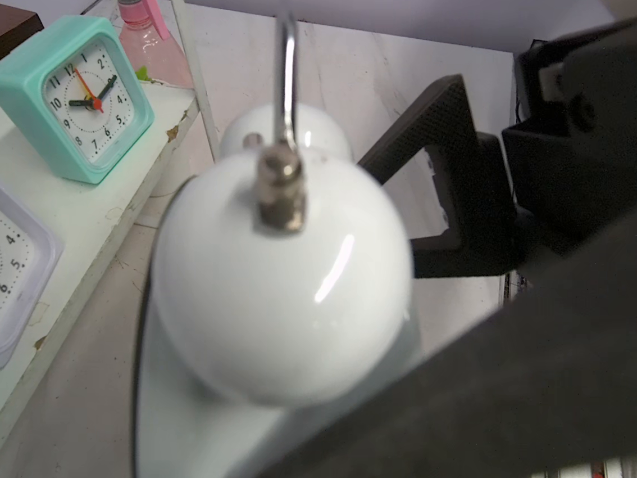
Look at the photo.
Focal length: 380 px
**Question:** the mint-green square clock located at (64, 86) how wide
[inches] Number only.
**Answer:** 2.6

